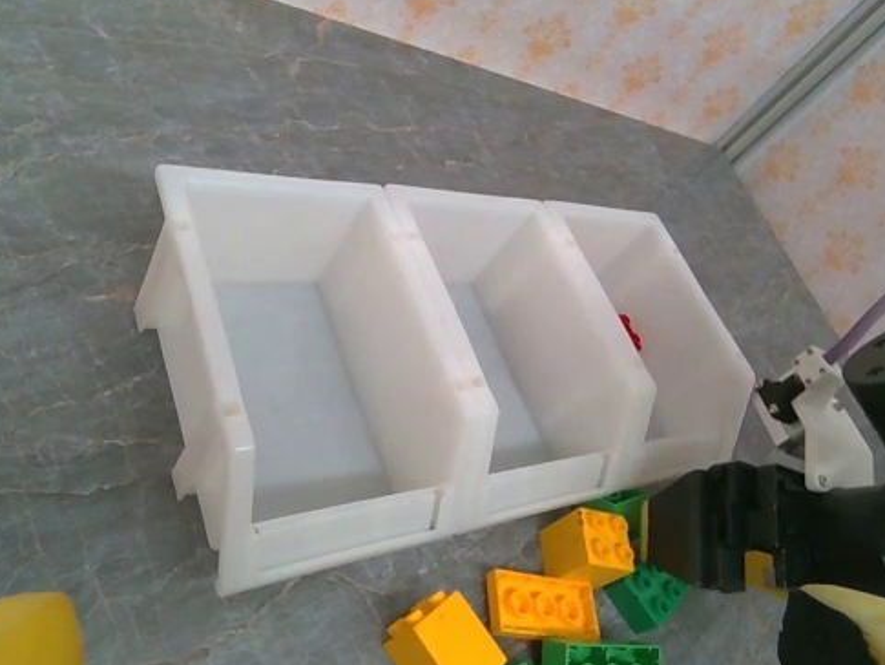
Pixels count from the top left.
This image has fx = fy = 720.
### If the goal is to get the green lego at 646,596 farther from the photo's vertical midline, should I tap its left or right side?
Left.

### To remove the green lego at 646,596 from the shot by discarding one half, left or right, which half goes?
Right.

